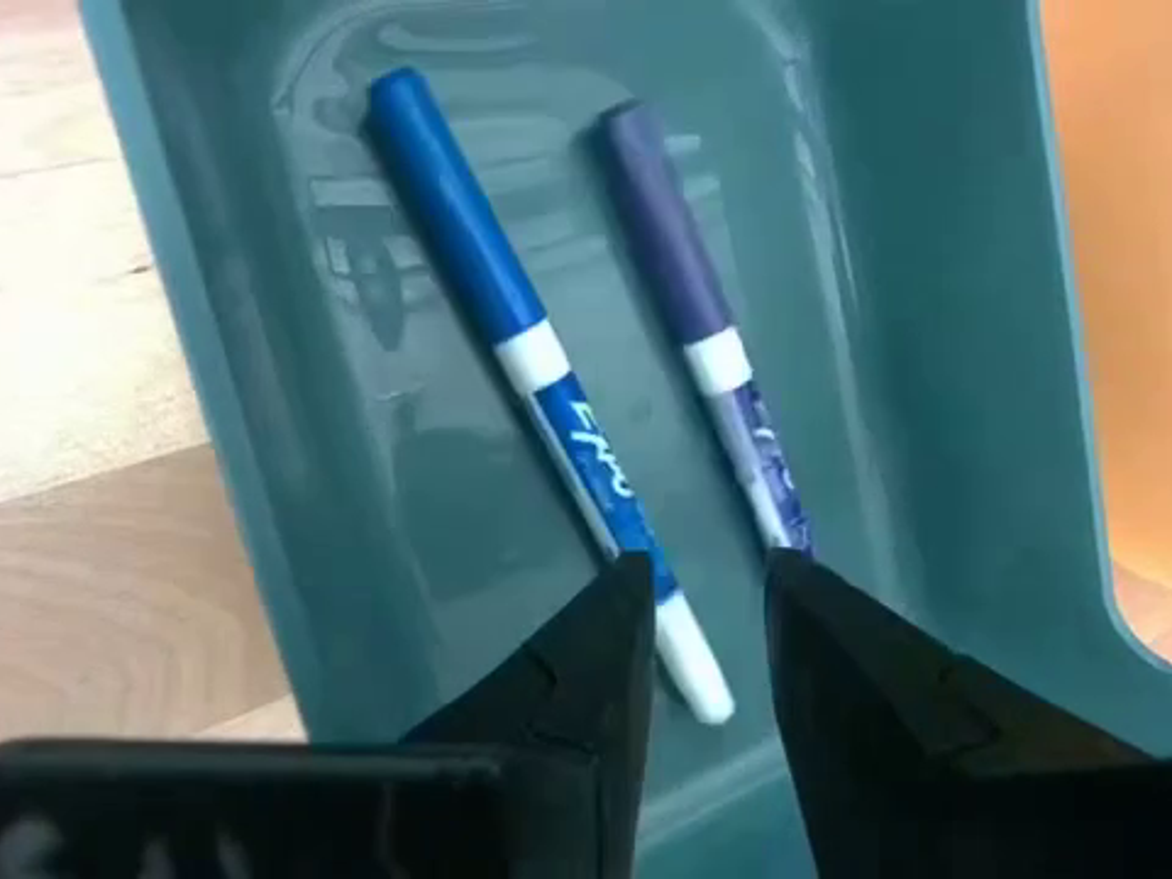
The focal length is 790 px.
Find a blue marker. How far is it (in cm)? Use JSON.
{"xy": [428, 169], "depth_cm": 12.8}
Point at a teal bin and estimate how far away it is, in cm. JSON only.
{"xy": [853, 108], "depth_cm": 16.1}
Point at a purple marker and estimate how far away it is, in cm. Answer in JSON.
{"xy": [645, 186], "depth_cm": 14.7}
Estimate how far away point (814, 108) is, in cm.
16.4
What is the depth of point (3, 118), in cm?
11.1
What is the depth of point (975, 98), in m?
0.145
